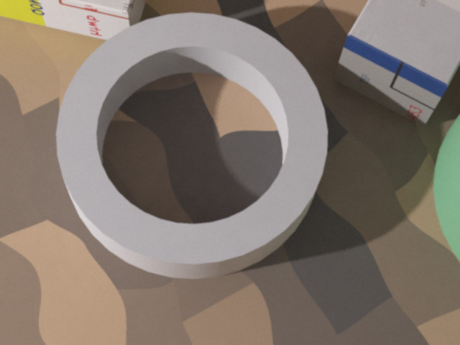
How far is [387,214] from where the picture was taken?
0.385 meters

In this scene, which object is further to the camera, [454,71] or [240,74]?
[240,74]

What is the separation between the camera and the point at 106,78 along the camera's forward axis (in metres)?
0.375

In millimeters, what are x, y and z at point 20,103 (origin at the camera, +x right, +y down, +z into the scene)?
(-89, -30, 397)

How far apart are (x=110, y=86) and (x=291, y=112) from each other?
0.241ft

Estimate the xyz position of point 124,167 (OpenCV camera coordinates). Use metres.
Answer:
(-0.044, -0.002, 0.388)

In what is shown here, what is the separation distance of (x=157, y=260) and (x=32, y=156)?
3.04 inches

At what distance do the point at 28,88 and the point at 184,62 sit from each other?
6.8 cm

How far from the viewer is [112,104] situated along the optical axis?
0.387 meters

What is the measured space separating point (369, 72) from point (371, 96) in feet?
0.064

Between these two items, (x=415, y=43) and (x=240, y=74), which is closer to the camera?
(x=415, y=43)

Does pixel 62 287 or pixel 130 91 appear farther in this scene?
pixel 130 91

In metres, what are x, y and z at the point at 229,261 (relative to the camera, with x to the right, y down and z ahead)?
(0.000, 0.034, 0.355)

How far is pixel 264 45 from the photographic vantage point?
0.383 m

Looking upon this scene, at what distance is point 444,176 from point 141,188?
123 millimetres

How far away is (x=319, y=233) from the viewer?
1.252 ft

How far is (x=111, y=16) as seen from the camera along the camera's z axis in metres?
0.386

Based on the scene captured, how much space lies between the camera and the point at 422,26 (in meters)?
0.370

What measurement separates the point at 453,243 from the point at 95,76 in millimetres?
159

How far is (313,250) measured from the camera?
37.9 centimetres

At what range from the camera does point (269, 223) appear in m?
0.357
